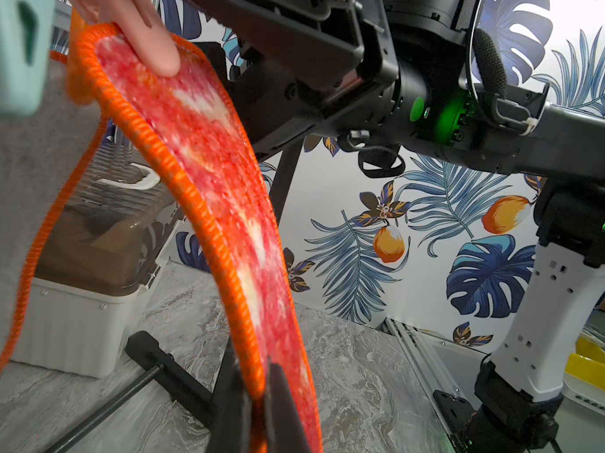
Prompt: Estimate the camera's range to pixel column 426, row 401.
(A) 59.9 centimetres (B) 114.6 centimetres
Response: A

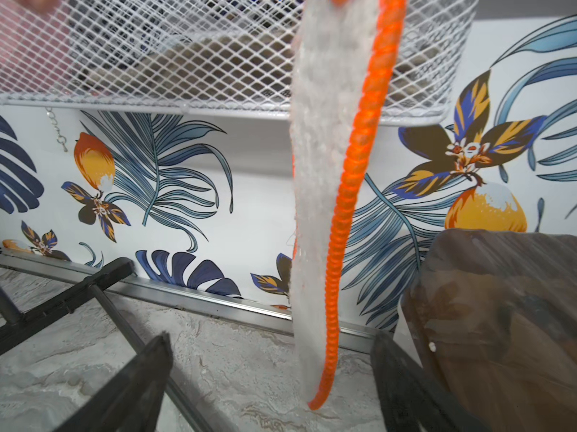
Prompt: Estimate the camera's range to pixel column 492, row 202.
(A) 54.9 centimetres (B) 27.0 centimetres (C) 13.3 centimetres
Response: B

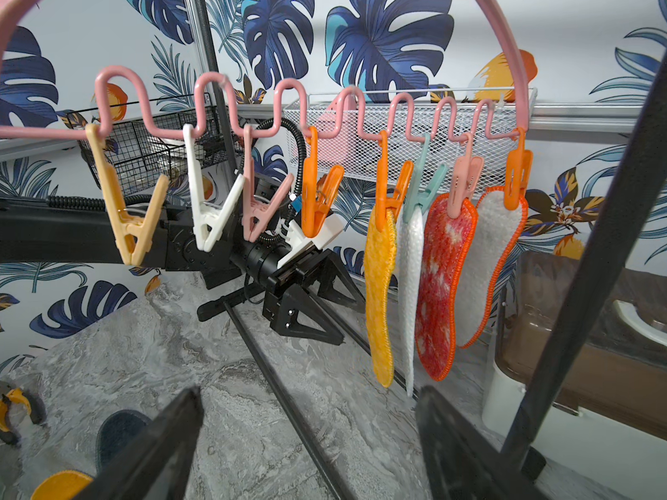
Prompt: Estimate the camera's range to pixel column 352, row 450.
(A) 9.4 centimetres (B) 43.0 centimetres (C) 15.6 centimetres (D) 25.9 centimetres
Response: B

